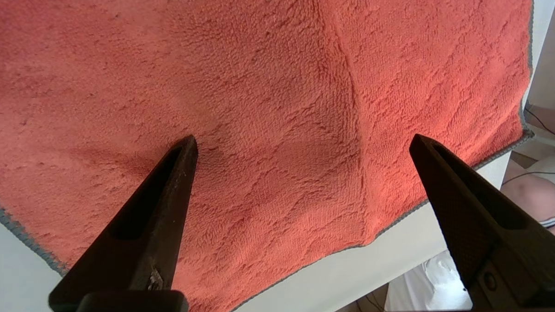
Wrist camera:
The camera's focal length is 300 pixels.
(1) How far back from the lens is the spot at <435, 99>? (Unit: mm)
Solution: 151 mm
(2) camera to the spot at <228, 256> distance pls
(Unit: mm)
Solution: 143 mm
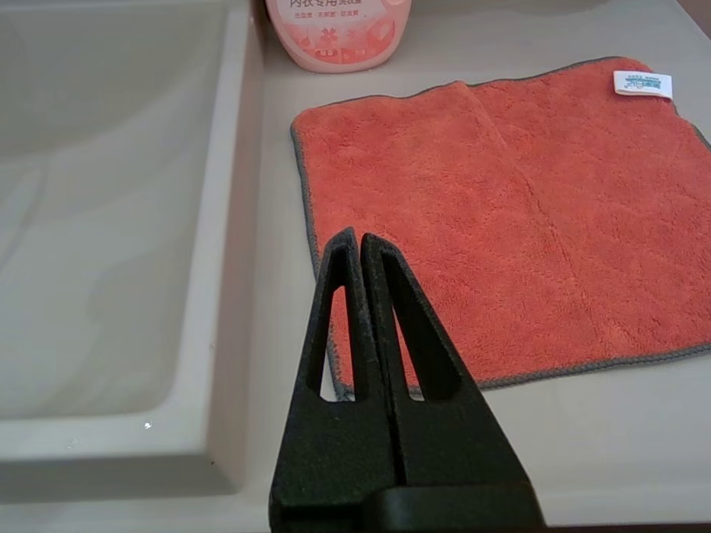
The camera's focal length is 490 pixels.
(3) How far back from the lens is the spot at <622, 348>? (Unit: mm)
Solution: 256 mm
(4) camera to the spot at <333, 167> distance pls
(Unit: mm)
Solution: 314 mm
